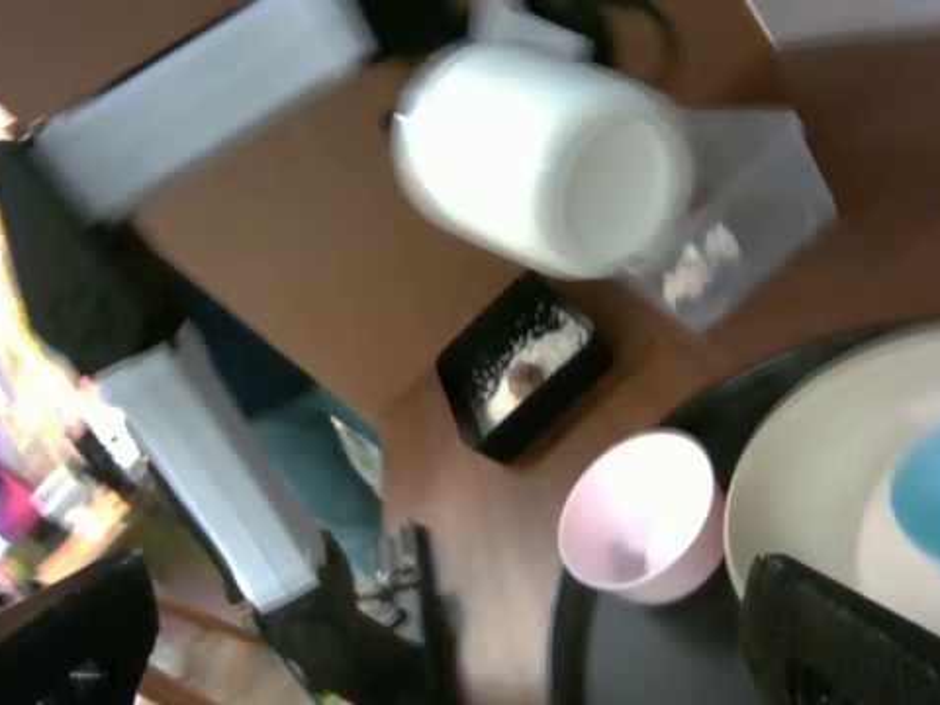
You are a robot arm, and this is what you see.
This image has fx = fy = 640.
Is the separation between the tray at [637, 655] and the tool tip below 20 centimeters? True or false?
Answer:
false
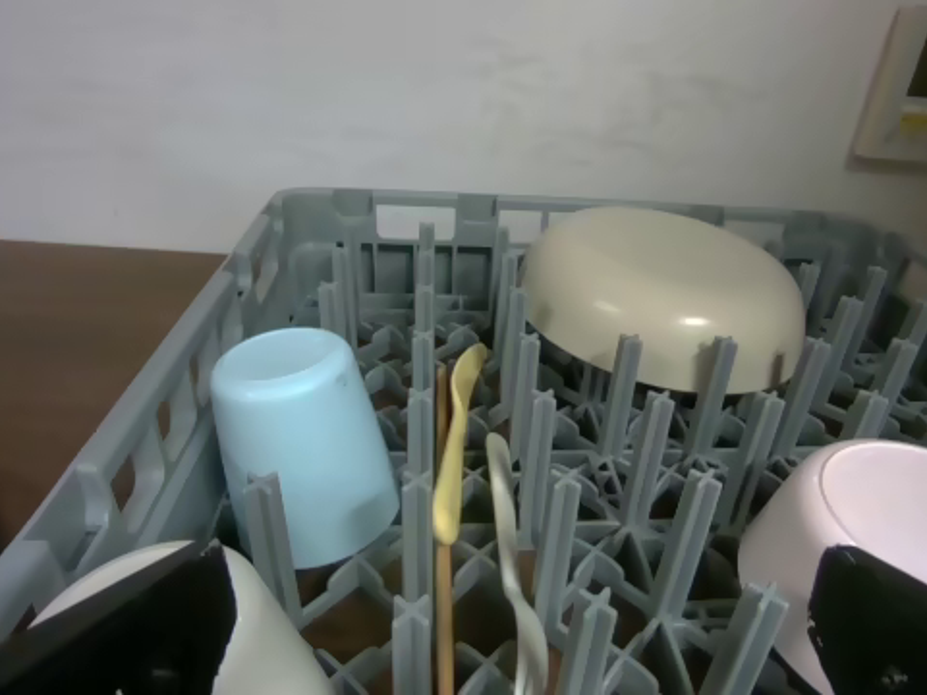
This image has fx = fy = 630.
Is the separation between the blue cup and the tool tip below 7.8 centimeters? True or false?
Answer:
false
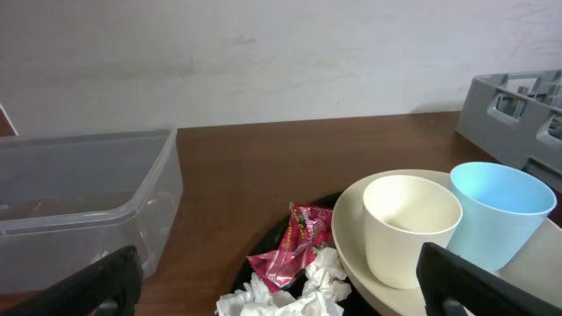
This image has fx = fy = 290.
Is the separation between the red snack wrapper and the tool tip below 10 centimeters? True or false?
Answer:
false
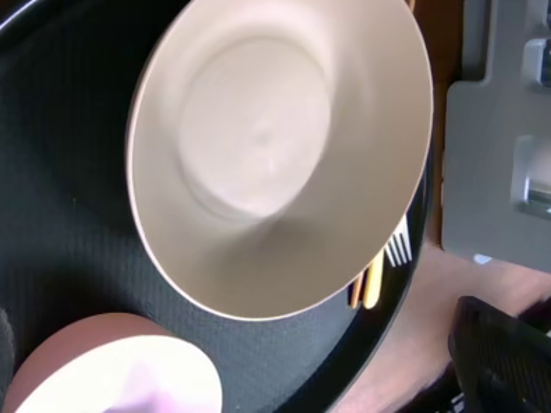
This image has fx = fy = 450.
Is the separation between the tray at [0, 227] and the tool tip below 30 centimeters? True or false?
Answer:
true
